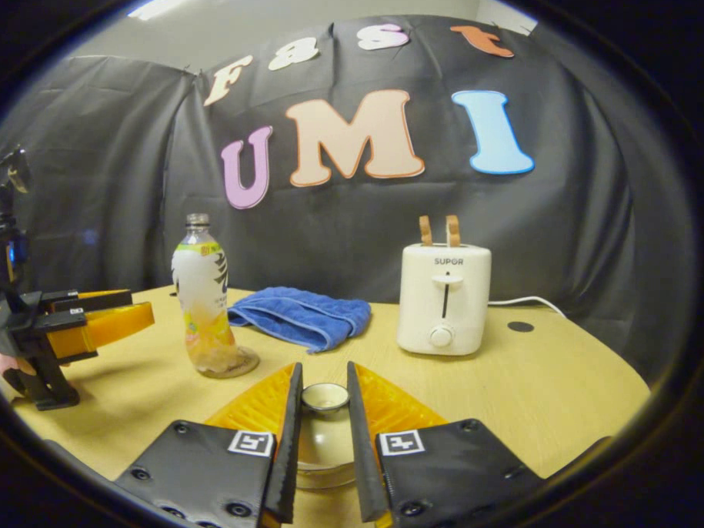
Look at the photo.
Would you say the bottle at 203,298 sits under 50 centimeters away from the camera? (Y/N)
Y
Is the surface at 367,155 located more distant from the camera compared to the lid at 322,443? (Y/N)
Y
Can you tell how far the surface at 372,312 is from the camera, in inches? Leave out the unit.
22.9
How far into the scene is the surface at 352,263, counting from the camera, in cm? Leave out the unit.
70.0
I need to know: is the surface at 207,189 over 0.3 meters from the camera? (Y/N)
Y
